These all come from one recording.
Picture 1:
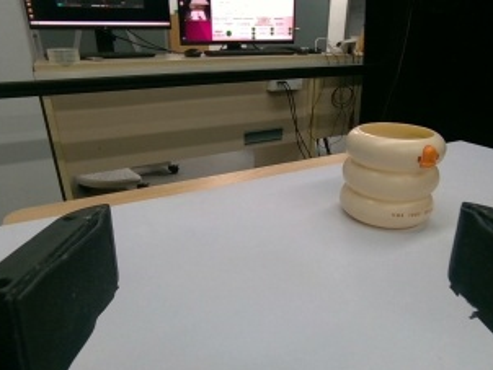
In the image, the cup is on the right.
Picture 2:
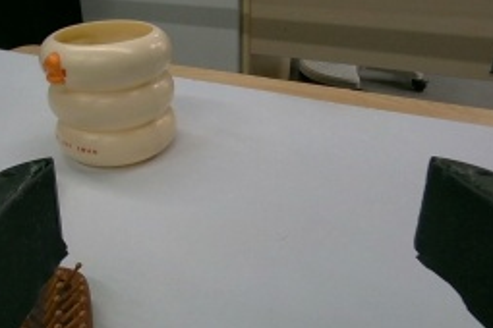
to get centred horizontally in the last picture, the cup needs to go right.
